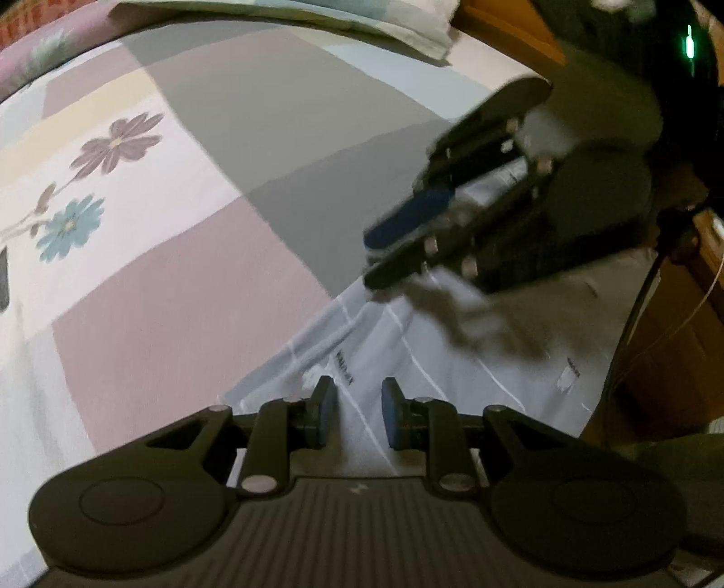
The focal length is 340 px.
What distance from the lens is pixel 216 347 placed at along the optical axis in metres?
0.177

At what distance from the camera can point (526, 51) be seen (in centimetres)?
53.0

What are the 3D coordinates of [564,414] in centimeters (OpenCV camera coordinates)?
(13.9, 7.3, 18.8)

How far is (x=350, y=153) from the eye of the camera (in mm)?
269

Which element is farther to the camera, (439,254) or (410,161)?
(410,161)

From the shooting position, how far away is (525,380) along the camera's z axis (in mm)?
194

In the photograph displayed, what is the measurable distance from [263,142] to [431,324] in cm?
20.8

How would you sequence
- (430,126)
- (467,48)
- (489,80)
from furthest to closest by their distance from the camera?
(467,48) > (489,80) > (430,126)

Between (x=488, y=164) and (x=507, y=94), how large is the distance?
0.046m

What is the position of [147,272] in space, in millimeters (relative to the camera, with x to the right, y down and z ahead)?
(-138, -22, 190)

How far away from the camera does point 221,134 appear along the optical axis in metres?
0.261

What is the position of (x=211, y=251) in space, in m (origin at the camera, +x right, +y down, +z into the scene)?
(-0.096, -0.035, 0.204)

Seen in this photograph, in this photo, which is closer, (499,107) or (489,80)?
(499,107)

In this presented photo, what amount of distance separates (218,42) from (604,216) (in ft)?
1.830

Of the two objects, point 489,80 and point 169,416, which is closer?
point 169,416

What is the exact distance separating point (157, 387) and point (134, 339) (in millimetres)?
35

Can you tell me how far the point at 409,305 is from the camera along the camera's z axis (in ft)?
0.665

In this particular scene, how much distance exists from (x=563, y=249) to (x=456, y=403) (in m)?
0.112

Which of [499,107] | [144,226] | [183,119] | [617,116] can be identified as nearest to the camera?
[617,116]

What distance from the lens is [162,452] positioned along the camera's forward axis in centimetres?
6.1

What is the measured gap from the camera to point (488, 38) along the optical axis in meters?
0.581

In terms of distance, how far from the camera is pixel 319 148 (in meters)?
0.266

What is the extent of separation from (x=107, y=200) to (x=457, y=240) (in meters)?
0.266
